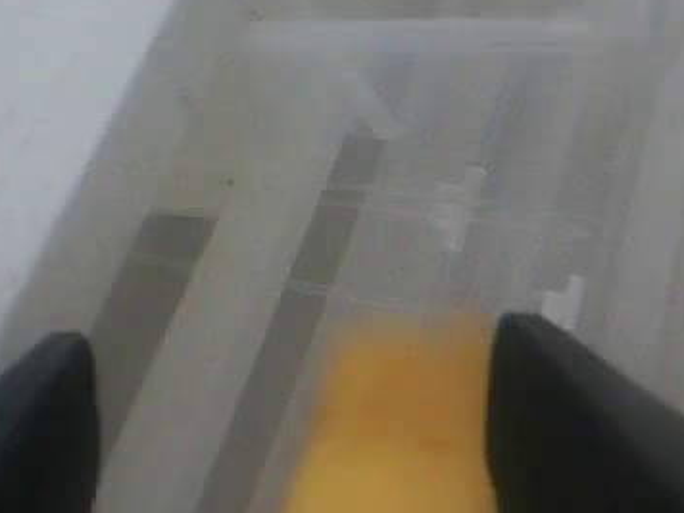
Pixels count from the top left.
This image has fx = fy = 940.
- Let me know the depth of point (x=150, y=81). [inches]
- 6.6 in
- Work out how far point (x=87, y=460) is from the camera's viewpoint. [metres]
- 0.115 m
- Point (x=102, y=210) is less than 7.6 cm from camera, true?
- no
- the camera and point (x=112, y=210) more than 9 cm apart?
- yes
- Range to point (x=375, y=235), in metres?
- 0.268 m
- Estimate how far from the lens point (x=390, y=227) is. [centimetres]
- 27.3 cm
